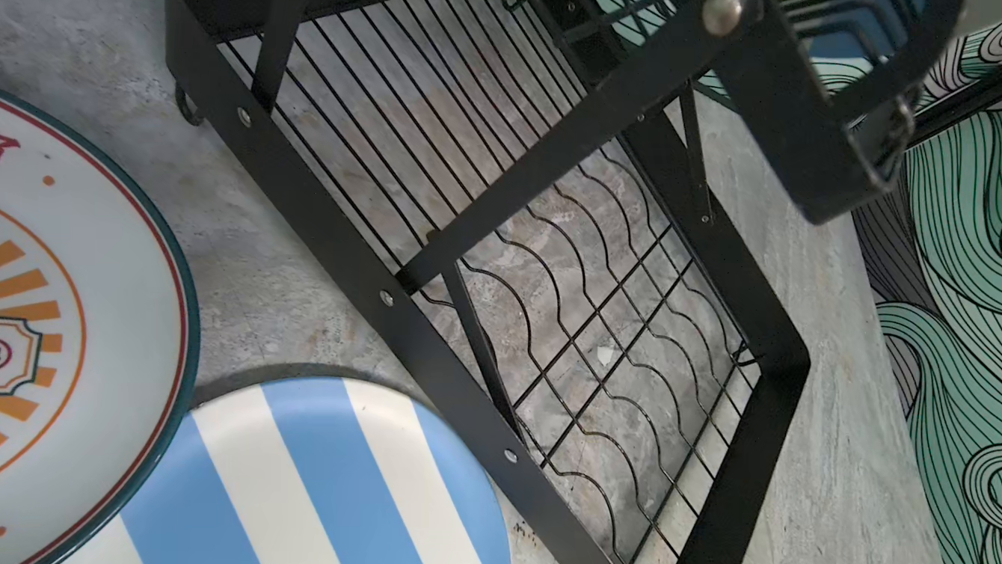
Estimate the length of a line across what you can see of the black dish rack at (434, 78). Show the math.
True size ≈ 40.0 cm
Opposite edges: (166, 20), (750, 253)
Size in the image = √((750 − 166)² + (253 − 20)²) = 629 px
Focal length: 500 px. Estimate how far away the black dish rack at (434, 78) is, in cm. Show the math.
Depth = focal length × true size ÷ size in the image = 500 × 40.0 ÷ 629 = 31.8 cm
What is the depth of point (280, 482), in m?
0.242
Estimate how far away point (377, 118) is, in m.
0.319
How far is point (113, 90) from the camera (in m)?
0.245
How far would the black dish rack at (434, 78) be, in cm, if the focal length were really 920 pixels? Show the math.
Depth = focal length × true size ÷ size in the image = 920 × 40.0 ÷ 629 = 58.5 cm
